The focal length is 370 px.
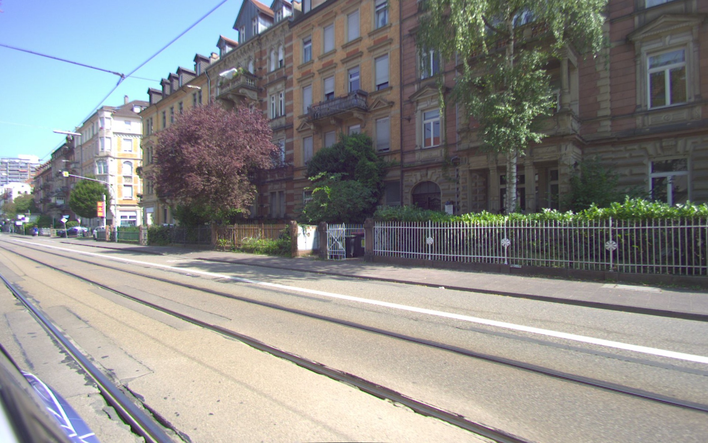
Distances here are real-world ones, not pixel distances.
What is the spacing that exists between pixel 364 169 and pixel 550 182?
8.87 meters

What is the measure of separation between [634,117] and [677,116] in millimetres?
1176

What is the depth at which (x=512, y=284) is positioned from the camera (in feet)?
27.6

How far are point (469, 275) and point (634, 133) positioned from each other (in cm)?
888

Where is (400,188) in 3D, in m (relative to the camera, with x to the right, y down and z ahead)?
(2.87, -1.74, 20.40)

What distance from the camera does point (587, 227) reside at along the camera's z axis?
947 cm

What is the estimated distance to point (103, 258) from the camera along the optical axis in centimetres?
1688

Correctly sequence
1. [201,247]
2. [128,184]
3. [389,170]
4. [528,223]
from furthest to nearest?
[128,184] > [201,247] > [389,170] > [528,223]

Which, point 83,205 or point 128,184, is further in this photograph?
point 128,184

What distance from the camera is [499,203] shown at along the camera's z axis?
14651mm

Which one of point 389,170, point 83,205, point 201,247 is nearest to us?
point 389,170

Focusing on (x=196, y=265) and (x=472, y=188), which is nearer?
(x=196, y=265)

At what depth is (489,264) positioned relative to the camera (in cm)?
1069

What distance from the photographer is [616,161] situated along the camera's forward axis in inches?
469

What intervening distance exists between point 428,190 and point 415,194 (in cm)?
76

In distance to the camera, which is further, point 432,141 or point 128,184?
point 128,184

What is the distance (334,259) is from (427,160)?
7.66m

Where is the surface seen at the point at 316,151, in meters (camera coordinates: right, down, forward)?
(-1.89, -3.99, 21.98)

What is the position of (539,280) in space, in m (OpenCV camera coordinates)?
(4.56, 1.39, 8.76)

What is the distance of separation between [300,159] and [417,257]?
15.6 meters

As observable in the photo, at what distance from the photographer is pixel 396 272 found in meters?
10.7

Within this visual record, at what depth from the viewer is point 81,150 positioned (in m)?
70.3

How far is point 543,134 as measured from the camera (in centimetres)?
1083
